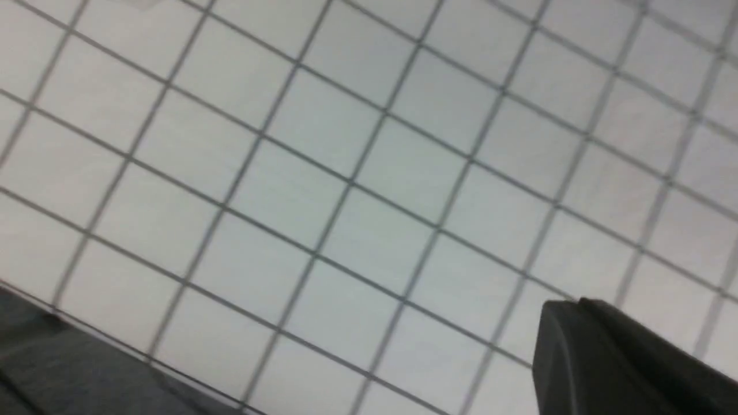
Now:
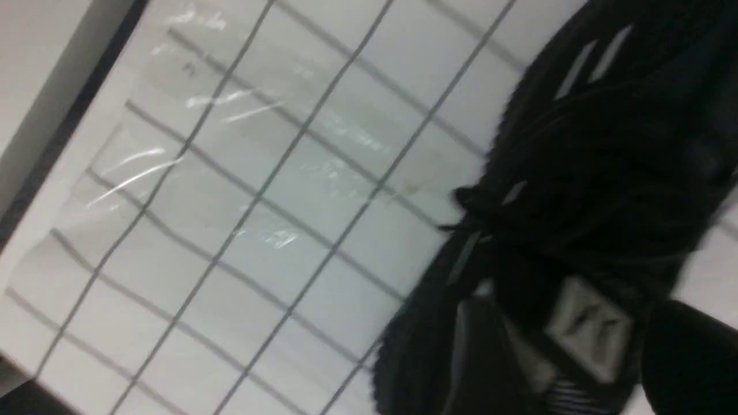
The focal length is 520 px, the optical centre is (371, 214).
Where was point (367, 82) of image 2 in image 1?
out of view
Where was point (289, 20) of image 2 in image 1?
out of view
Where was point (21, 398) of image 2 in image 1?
out of view
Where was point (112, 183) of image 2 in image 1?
out of view
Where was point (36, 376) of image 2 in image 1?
out of view
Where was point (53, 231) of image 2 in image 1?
out of view
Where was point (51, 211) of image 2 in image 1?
out of view
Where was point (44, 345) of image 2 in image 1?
out of view
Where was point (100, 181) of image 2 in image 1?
out of view
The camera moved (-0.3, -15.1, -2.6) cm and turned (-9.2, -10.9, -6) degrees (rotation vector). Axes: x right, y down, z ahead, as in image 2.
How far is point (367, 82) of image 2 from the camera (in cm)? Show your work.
In image 1: out of view, so can't triangulate
Depth ≈ 25.1 cm
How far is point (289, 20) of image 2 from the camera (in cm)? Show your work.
In image 1: out of view, so can't triangulate
Depth ≈ 25.1 cm
